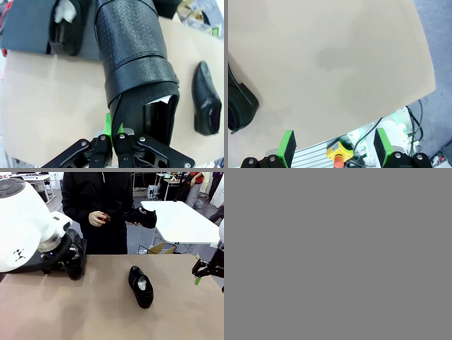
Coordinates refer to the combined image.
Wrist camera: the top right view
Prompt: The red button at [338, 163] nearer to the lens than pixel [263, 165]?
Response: no

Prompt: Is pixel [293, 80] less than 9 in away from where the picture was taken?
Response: no

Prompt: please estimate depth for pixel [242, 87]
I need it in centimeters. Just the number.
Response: 28.3

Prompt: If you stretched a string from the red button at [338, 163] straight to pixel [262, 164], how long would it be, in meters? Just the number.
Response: 0.460

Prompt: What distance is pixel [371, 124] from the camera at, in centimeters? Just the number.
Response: 50.4

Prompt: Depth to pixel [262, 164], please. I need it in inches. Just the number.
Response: 3.2

